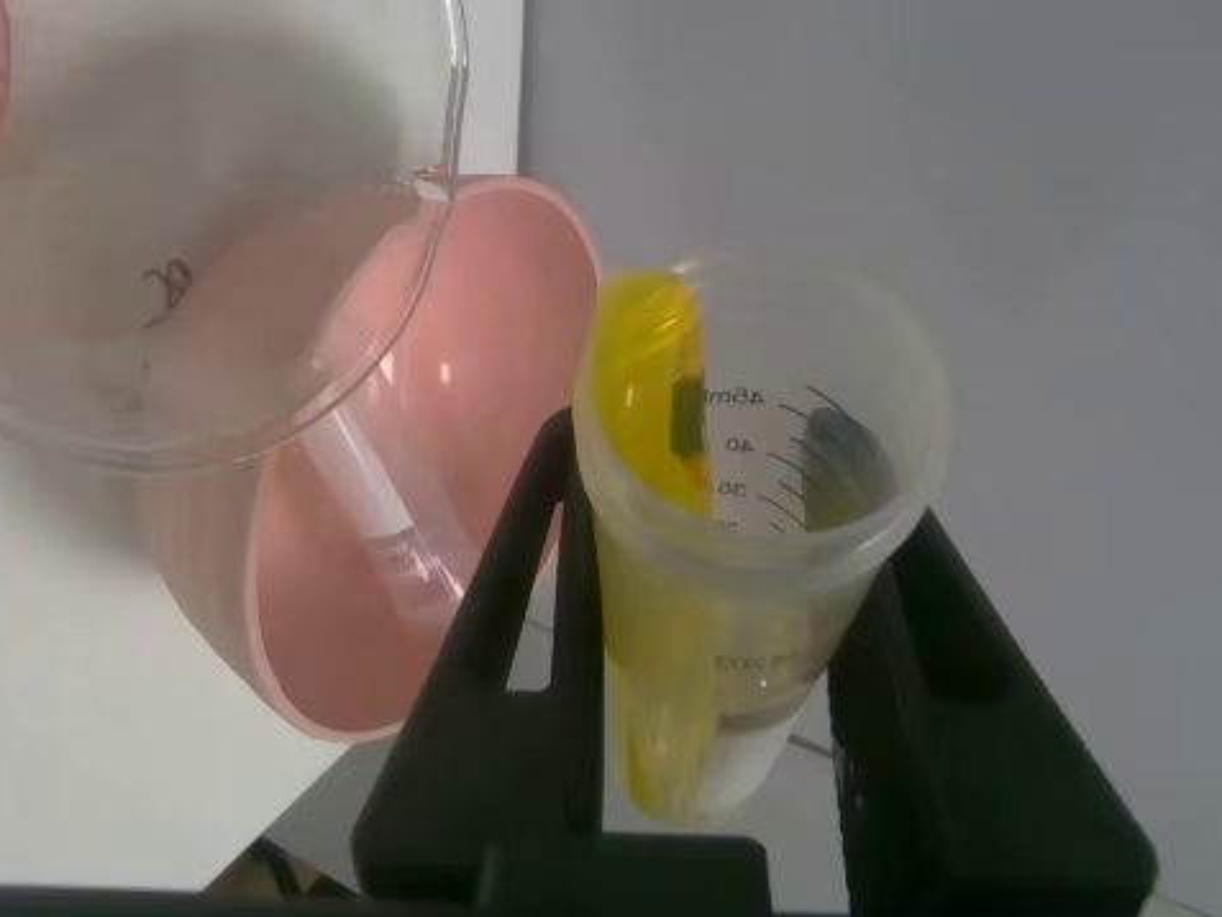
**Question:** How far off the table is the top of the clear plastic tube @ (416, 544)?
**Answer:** 5.9 cm

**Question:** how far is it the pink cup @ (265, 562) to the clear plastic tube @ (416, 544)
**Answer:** 4.2 cm

